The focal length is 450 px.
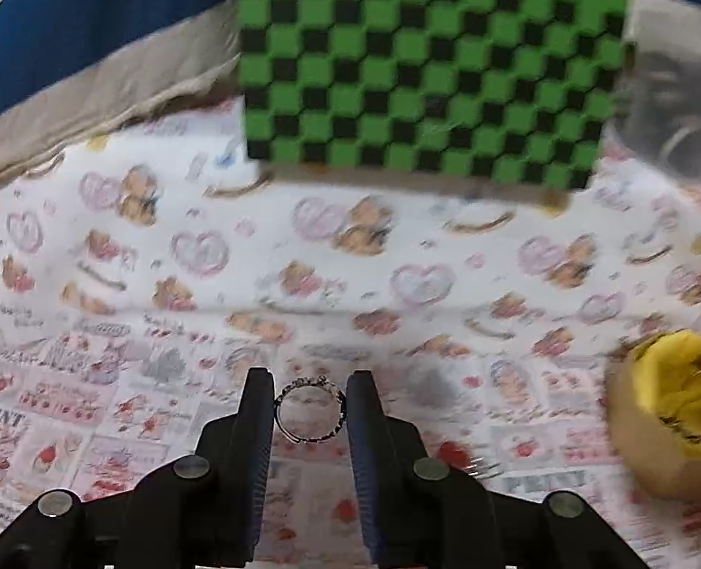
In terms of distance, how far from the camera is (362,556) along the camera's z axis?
7.38 inches

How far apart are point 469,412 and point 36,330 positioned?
33.1cm

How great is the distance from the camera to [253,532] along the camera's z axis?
7.2 cm

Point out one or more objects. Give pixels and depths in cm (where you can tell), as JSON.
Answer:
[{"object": "printed cloth", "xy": [28, 436], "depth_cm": 21.6}, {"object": "beaded silver ring", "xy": [308, 417]}]

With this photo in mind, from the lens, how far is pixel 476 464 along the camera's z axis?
235 mm

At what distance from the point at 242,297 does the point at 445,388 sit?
142 mm

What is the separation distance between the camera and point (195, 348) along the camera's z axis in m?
0.29

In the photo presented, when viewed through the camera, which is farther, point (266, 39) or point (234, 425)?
point (266, 39)

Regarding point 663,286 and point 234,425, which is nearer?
point 234,425

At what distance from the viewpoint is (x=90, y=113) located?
21.5cm

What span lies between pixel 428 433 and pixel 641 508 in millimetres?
147

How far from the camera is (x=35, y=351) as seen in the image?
27.0cm

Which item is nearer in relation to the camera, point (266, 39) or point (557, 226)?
point (266, 39)

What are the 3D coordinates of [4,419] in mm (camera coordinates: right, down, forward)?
(-226, 93, 223)

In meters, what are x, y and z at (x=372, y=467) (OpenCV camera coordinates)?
(0.005, 0.036, 0.084)

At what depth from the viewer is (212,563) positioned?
6.8 centimetres

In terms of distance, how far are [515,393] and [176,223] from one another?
238 mm

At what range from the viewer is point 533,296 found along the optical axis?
0.885 ft
